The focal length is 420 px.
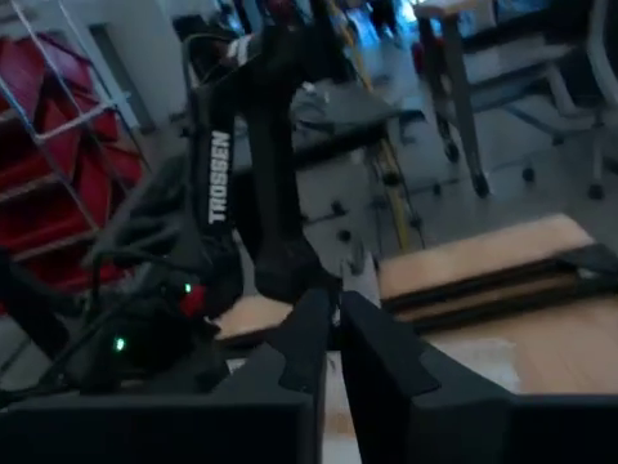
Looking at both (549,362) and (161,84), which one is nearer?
(549,362)

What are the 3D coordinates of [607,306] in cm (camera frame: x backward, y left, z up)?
(-47.7, -33.8, -8.4)

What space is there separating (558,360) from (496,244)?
0.715 feet

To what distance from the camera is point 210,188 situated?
1.338 feet

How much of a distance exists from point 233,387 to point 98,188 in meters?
2.31

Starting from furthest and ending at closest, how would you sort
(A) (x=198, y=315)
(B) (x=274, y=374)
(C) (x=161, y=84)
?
1. (C) (x=161, y=84)
2. (A) (x=198, y=315)
3. (B) (x=274, y=374)

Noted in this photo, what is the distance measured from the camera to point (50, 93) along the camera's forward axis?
1942 millimetres

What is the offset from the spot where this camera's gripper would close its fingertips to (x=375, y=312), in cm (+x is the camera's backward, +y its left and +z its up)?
(2.2, -0.6, 0.2)

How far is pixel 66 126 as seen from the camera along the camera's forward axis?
1.97 metres

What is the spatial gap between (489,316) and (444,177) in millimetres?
1828

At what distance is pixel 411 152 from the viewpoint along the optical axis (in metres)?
2.44

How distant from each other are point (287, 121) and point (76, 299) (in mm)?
369

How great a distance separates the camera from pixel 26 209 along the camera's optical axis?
203.8cm

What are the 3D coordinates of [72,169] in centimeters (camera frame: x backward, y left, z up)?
(-196.7, 112.9, 29.8)

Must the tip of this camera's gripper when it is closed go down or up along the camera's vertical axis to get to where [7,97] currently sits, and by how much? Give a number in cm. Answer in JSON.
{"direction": "up", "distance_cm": 59.6}

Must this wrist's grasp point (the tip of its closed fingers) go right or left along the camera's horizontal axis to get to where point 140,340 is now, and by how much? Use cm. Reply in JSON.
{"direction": "left", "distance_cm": 14.8}

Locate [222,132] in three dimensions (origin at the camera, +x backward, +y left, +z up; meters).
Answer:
(-0.418, 0.087, 0.100)

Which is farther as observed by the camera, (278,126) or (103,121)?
(103,121)

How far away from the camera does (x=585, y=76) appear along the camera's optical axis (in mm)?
1814

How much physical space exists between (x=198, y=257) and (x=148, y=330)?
7.5 cm

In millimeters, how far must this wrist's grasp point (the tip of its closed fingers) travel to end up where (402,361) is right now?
42

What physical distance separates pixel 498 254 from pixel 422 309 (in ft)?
0.48

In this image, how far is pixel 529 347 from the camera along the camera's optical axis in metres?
0.47

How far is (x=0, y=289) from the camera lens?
0.52 meters

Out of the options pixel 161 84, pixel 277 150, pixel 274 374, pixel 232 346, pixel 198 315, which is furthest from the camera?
pixel 161 84

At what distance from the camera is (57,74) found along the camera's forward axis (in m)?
1.97

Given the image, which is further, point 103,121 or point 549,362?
point 103,121
